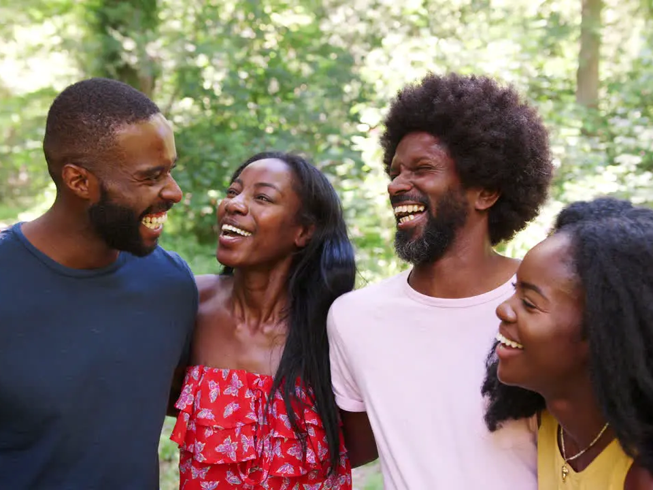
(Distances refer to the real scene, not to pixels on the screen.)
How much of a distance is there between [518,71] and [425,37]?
1.02m

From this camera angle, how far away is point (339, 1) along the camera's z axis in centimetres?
941

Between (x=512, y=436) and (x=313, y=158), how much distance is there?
524 centimetres

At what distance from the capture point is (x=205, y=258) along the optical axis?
8136 millimetres

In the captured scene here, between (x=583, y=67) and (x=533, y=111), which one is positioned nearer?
(x=533, y=111)

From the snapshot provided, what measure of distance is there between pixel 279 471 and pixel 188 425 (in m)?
0.38

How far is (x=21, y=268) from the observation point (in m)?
2.42

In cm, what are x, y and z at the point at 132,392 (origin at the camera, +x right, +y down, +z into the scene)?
(-65, 49, 257)

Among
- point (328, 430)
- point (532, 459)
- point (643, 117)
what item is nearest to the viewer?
point (532, 459)

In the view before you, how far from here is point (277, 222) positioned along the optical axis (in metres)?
3.08

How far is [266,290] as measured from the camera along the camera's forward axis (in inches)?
123

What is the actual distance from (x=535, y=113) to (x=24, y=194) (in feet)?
59.7

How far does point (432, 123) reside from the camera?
9.24 feet

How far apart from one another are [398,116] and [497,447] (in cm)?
131

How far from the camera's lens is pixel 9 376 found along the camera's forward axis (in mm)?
2311

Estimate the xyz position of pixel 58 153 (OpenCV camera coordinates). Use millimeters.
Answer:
(-895, -305, 2577)

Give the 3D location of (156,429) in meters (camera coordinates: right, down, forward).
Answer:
(-0.59, 0.63, 2.65)

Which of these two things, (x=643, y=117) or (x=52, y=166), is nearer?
(x=52, y=166)

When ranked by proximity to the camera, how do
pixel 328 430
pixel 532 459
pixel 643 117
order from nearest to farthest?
1. pixel 532 459
2. pixel 328 430
3. pixel 643 117

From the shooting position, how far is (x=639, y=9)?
10.2 metres

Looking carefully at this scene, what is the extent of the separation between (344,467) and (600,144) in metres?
6.10

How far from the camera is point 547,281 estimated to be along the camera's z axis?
1.82 m
